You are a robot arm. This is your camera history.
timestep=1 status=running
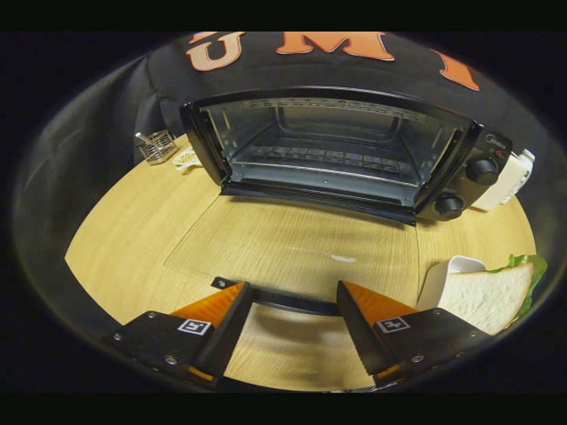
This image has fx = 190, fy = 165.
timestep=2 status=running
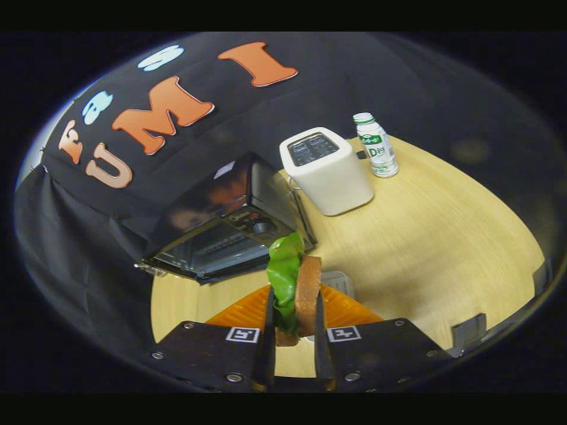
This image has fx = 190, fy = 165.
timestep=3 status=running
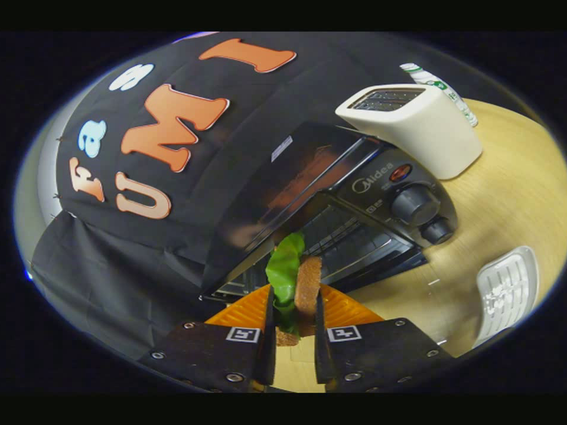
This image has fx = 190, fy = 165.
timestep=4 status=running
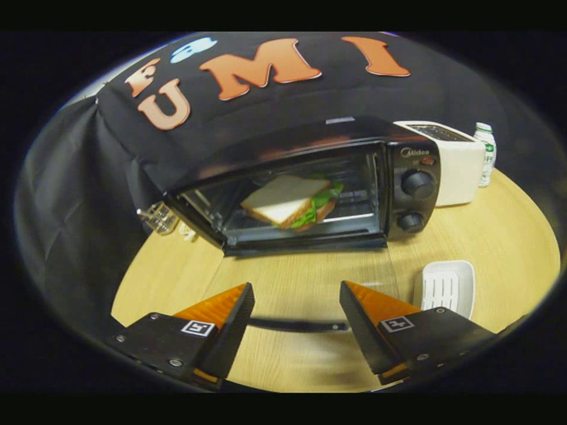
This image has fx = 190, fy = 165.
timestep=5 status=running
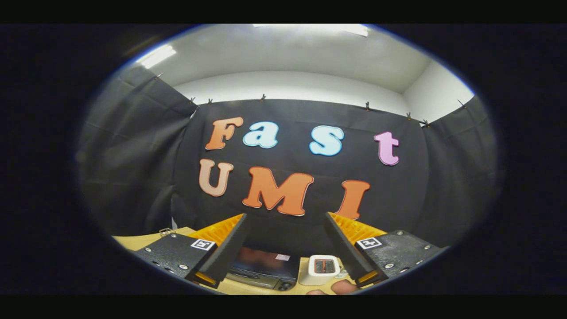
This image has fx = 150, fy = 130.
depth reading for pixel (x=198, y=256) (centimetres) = 5.5
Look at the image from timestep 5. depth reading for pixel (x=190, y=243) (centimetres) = 6.6
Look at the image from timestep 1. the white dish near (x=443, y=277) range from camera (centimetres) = 14.6
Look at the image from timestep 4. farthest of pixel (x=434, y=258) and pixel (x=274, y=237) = pixel (x=274, y=237)
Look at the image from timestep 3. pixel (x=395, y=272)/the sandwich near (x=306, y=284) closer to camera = sandwich near (x=306, y=284)
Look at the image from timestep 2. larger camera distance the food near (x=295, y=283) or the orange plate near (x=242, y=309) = food
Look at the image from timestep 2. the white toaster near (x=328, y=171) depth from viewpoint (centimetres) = 30.5
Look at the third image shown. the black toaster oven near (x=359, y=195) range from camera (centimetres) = 12.7
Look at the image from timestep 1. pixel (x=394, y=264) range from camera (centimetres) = 20.5
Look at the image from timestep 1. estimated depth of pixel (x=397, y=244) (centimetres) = 22.3
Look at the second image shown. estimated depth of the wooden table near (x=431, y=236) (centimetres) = 25.0
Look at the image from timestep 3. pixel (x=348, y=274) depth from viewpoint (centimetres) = 25.6
